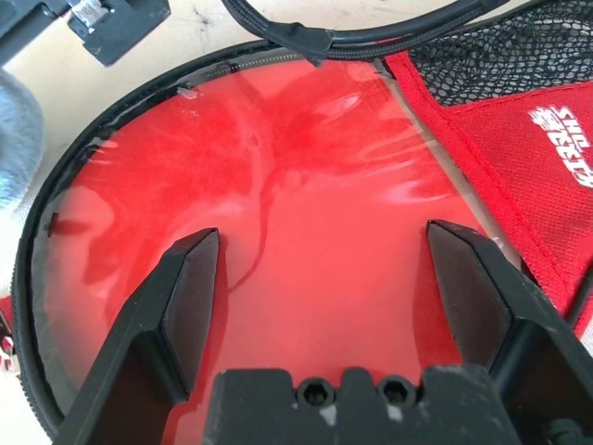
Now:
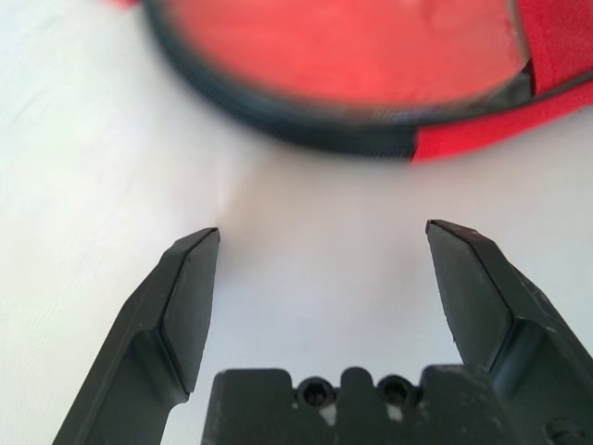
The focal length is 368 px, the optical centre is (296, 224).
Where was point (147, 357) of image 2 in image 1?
on the gripper
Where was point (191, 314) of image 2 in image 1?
on the gripper
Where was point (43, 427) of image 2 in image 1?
out of view
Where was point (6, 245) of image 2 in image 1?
out of view
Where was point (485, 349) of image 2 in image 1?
on the gripper
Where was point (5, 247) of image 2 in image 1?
out of view
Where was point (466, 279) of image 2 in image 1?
on the gripper
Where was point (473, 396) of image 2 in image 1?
on the gripper
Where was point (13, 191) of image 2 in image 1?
out of view
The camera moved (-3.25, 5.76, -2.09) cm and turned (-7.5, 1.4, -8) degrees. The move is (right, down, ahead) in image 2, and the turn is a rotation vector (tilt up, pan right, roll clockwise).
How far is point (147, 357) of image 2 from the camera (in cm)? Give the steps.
Match in image 1: it moves with the camera, so can't triangulate
Depth by eye ≈ 7.6 cm
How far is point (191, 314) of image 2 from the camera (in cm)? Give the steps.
Match in image 1: it moves with the camera, so can't triangulate
Depth by eye ≈ 9.4 cm
